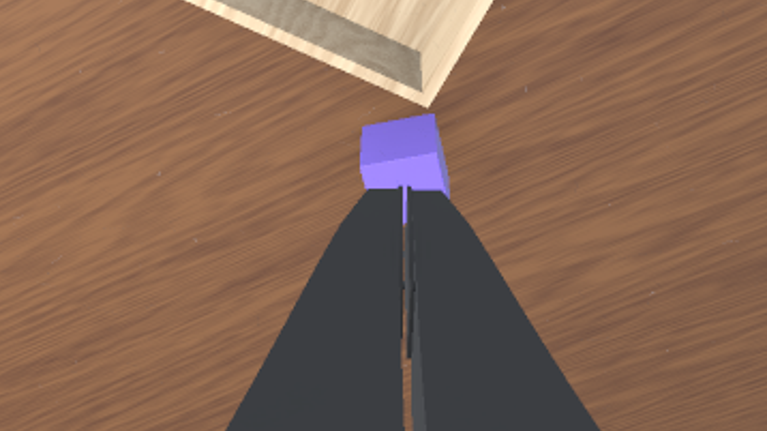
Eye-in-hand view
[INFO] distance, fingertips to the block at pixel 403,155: 9 inches
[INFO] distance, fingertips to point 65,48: 11 inches
